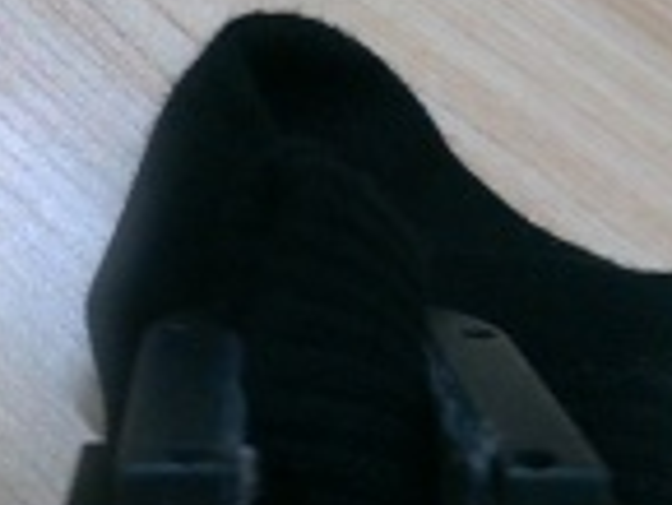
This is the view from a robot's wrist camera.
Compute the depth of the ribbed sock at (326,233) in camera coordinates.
9.0 centimeters.
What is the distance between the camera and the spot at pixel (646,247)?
14.1 centimeters.
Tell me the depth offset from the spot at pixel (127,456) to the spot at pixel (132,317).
2.3 centimeters.
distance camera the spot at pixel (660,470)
9.9 centimeters.
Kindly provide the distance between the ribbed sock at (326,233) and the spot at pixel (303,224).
0.2 centimeters.
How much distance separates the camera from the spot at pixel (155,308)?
9.2 centimeters.
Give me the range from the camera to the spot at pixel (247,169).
9.2 centimeters.
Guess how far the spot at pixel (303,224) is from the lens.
8.9 centimeters.
